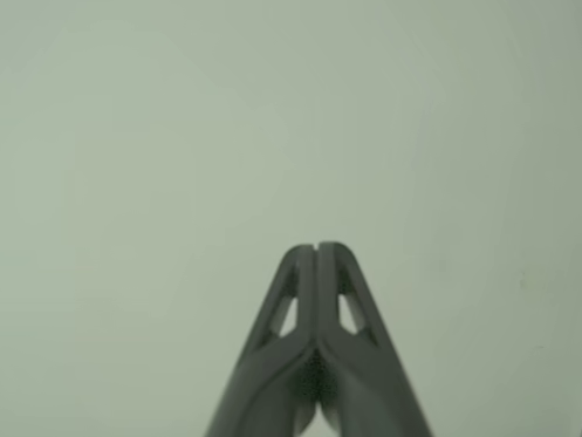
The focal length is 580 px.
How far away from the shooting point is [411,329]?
2.518 feet

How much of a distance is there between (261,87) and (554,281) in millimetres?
444

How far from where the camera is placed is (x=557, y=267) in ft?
2.371

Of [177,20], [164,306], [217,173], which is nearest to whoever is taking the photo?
[177,20]

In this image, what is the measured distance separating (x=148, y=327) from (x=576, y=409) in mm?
623

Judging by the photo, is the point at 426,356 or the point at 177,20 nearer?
the point at 177,20

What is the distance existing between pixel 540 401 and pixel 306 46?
60.7 centimetres

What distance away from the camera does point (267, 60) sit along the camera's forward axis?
0.598m

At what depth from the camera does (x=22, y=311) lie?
74.0 cm

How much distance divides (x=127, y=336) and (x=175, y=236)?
6.64 inches

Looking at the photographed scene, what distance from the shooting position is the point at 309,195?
674mm

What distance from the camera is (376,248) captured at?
70.8cm

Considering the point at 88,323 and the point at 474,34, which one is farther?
the point at 88,323

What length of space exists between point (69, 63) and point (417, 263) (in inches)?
17.96

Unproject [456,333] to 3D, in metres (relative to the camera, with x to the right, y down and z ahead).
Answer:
(0.222, 0.153, 0.772)

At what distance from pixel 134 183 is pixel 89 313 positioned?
198 millimetres

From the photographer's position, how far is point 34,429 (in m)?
0.839

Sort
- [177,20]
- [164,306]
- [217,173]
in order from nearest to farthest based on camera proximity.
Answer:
[177,20], [217,173], [164,306]

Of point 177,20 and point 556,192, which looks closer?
point 177,20

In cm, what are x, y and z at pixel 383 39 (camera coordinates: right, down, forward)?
(9.5, -18.3, 58.9)

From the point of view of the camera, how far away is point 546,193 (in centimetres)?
67.4

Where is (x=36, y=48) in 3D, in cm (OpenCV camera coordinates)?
(-25.5, -17.1, 58.3)

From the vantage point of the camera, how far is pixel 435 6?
1.883 feet
